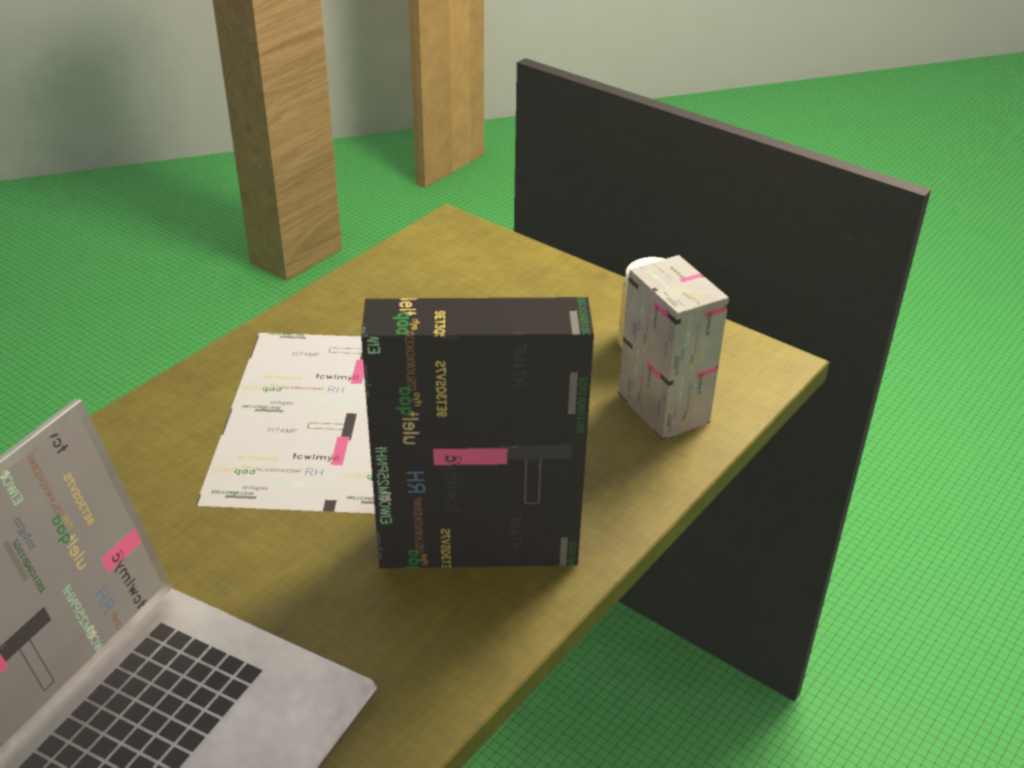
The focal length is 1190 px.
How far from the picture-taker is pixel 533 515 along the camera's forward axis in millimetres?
1094

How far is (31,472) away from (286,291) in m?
2.030

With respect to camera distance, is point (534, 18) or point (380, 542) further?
point (534, 18)

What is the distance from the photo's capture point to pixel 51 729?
0.971 metres

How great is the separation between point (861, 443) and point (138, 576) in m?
1.013

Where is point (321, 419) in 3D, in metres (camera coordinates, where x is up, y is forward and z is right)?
(-0.039, 1.303, -0.208)

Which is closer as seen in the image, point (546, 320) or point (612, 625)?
point (546, 320)

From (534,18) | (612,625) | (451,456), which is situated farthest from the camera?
(534,18)

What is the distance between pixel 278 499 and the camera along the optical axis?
1203 millimetres

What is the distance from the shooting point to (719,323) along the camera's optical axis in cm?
122.0

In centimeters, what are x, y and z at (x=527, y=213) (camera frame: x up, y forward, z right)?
(26.2, 183.6, 2.4)

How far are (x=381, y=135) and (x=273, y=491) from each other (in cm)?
257.0

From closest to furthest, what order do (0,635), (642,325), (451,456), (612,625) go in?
(0,635), (451,456), (642,325), (612,625)

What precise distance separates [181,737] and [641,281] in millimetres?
618

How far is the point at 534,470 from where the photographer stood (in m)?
1.060

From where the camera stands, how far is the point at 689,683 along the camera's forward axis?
203.1cm

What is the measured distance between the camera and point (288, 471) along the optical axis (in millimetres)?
1236

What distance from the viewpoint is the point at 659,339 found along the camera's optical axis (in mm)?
1228

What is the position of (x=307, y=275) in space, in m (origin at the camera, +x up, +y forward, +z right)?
(0.274, 3.011, -0.516)

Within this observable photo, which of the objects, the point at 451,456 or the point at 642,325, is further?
the point at 642,325

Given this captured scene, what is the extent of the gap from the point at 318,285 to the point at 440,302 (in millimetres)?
543

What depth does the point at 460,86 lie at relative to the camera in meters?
3.314

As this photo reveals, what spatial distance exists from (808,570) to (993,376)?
1.135 m
